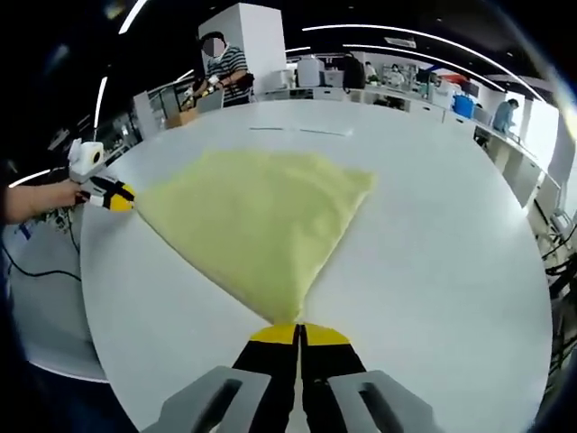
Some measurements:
Give me the range from the camera to the point at [388, 120].
a) 8.3 centimetres
b) 15.1 centimetres
c) 49.7 centimetres
d) 27.4 centimetres

c)

When you look at this picture and think about how far things are from the camera, which would you say is nearer, the point at [354, 105] or the point at [286, 82]?
a) the point at [354, 105]
b) the point at [286, 82]

a)

How far are the point at [154, 110] and the point at [292, 335] from each other?
a) 372.3 centimetres
b) 599.9 centimetres

b)

